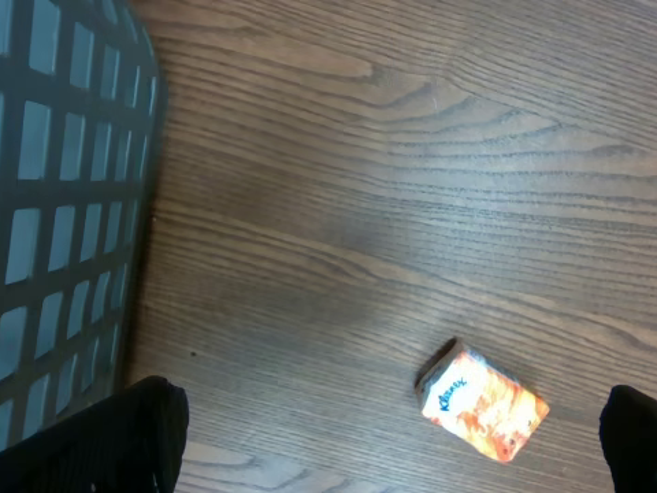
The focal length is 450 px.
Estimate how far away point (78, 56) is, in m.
0.17
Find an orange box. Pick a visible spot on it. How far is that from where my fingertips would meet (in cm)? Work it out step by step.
Where the fingertips would meet: pixel (385, 405), depth ≈ 9.5 cm
Orange box: pixel (474, 399), depth ≈ 29.3 cm
Ahead = object depth - fingertip depth = 29.3 - 9.5 = 19.8 cm
Right of the fingertips ≈ 5.7 cm
Down from the fingertips ≈ 6.6 cm
Total distance = sqrt(ahead^2 + right^2 + down^2) = sqrt(19.8^2 + 5.7^2 + 6.6^2) = 21.6 cm
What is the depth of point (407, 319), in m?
0.31
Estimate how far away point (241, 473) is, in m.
0.32
